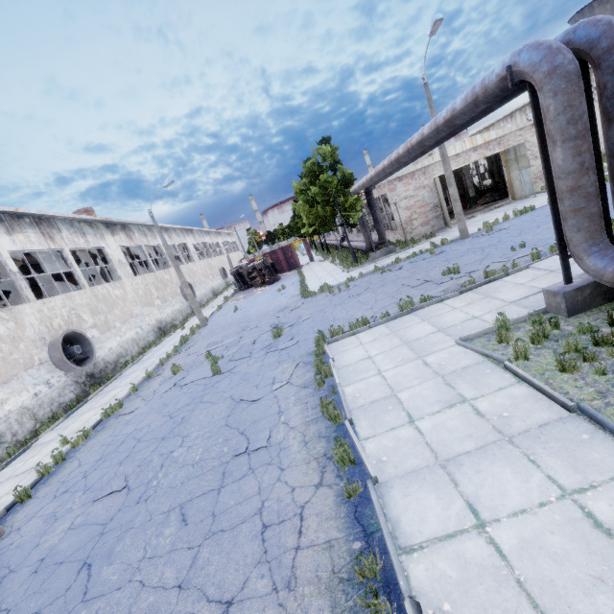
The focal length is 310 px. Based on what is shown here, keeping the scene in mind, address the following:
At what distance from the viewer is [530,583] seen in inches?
111

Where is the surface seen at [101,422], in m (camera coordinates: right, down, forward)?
(-7.66, 4.30, 11.43)

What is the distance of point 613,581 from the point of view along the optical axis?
2643mm

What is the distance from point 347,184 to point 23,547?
22.5m

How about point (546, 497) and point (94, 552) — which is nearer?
point (546, 497)

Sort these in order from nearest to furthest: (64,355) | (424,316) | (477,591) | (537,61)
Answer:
(477,591), (537,61), (424,316), (64,355)

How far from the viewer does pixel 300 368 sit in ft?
30.4

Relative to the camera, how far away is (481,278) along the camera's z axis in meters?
10.8

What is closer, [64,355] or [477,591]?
[477,591]

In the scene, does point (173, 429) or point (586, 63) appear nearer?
point (586, 63)

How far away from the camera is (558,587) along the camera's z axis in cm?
273

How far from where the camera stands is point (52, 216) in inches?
710

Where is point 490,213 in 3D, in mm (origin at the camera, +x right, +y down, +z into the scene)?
(13792, -7022, 23047)

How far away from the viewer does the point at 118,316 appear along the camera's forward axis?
2091 cm

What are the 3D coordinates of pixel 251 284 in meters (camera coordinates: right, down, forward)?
(-6.54, -2.67, 36.38)

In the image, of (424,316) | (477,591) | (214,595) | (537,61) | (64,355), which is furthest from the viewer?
(64,355)

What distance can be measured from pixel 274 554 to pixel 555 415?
171 inches

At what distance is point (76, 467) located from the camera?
8.64 m

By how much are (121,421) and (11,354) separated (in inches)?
268

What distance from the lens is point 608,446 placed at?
3.73 m

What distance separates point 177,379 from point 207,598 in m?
9.94

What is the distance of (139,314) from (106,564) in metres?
21.1

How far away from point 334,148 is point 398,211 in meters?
6.33
